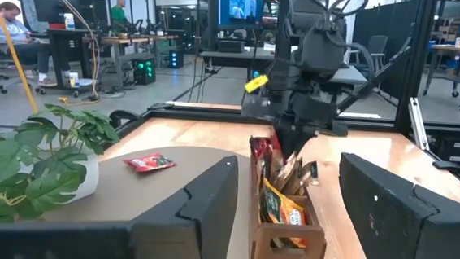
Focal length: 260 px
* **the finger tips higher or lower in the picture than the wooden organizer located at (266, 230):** Higher
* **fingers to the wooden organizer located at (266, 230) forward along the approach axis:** 10.9 cm
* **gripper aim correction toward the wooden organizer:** Left by 0.7 cm / down by 14.1 cm
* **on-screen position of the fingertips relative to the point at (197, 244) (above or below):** Above
